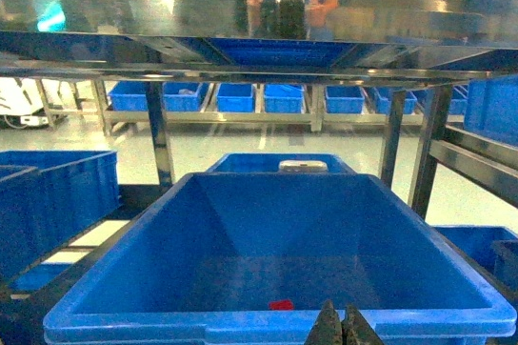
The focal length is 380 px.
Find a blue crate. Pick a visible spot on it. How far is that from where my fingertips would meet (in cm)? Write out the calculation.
Where the fingertips would meet: pixel (336, 312), depth ~ 10.1 cm
Blue crate: pixel (229, 244), depth ~ 75.2 cm
Forward = object depth - fingertip depth = 75.2 - 10.1 = 65.1 cm
Right of the fingertips ~ -15.3 cm
Down from the fingertips ~ 1.4 cm
Total distance = sqrt(forward**2 + right**2 + down**2) = sqrt(65.1**2 + (-15.3)**2 + 1.4**2) = 66.9 cm
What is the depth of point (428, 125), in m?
1.036
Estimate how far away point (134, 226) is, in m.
0.439
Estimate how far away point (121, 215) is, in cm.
113.3
